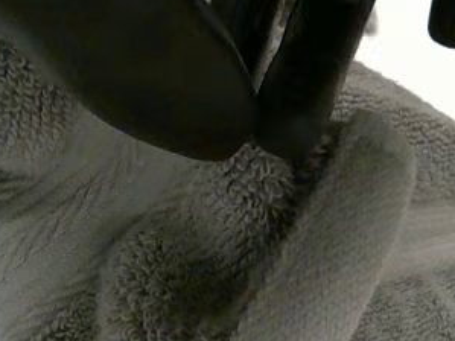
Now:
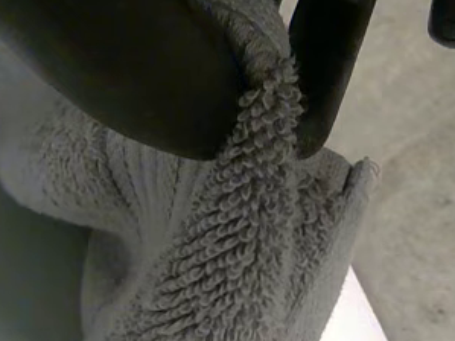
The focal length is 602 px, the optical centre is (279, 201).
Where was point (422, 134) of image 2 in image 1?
out of view
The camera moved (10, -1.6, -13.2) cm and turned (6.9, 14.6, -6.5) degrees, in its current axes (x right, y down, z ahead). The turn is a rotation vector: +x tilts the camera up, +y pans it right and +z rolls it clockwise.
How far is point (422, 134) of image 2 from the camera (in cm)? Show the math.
In image 1: out of view, so can't triangulate
Estimated depth ≈ 77.8 cm
